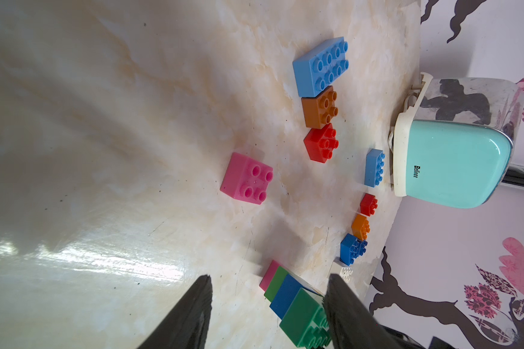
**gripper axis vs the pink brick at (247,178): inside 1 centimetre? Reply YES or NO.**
NO.

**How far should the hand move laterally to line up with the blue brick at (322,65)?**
Just about 4.9 centimetres right.

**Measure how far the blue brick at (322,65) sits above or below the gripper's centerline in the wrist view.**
8.7 centimetres up.

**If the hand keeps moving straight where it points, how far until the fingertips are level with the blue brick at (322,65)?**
About 13.6 centimetres along the axis.

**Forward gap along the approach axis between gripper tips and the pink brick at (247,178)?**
I'd say 7.1 centimetres.

